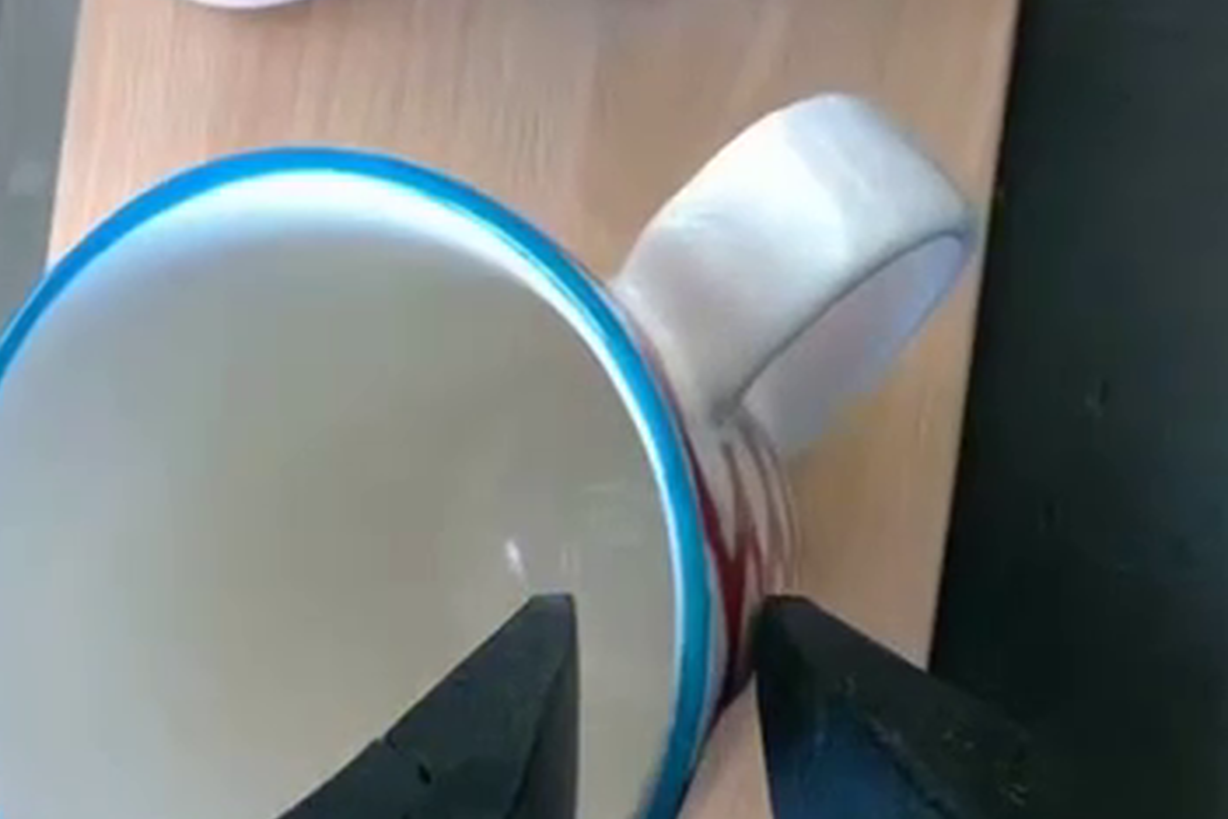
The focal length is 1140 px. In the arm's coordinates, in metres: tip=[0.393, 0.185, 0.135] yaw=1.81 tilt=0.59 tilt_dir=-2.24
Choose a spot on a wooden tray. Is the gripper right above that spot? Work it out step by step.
Wooden tray: at (904, 470)
Spot straight below the gripper: (863, 601)
Offset right in the picture: about 0.014 m
Offset up in the picture: about 0.022 m
Picture right, in the arm's axes = (cos(yaw), sin(yaw)) = (cos(1.81), sin(1.81)) = (-0.237, 0.972)
Picture up, in the arm's axes = (-sin(yaw), cos(yaw)) = (-0.972, -0.237)
Move = offset right * picture right + offset up * picture up = 0.014 * (-0.237, 0.972) + 0.022 * (-0.972, -0.237) = (-0.025, 0.008) m
Goal = tip + move = (0.393, 0.185) + (-0.025, 0.008) = (0.368, 0.193) m
Distance to move = sqrt((-0.025)^2 + 0.008^2) = 0.026 m
Lined up (within 0.02 m)? 0.026 >= 0.02, so no
